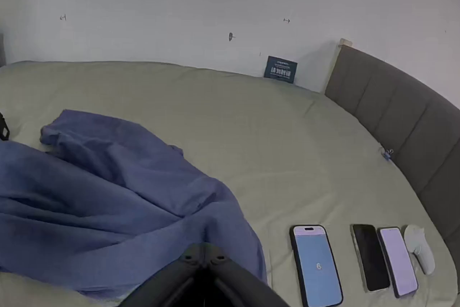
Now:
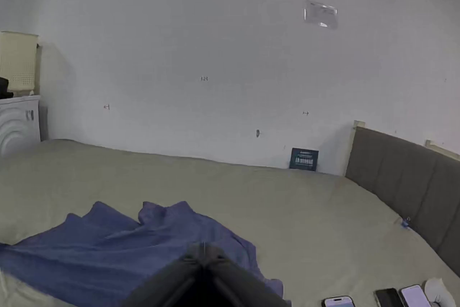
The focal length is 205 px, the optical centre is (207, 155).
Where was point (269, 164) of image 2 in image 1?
[241, 70]
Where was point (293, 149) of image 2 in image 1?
[270, 58]
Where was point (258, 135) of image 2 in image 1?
[230, 38]
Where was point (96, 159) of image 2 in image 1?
[50, 74]
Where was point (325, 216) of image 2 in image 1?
[299, 129]
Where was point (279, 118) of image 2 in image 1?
[255, 23]
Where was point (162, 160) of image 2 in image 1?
[122, 66]
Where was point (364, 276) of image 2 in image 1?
[341, 204]
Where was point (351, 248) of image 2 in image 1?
[327, 169]
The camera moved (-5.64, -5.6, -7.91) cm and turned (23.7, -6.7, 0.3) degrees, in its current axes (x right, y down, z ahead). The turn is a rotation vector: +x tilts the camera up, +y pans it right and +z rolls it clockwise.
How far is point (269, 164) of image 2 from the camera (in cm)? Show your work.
In image 1: (241, 70)
Lens distortion: too large to triangulate
Estimated depth ≈ 119.2 cm
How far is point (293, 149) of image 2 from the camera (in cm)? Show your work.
In image 1: (270, 58)
Lens distortion: too large to triangulate
Estimated depth ≈ 115.3 cm
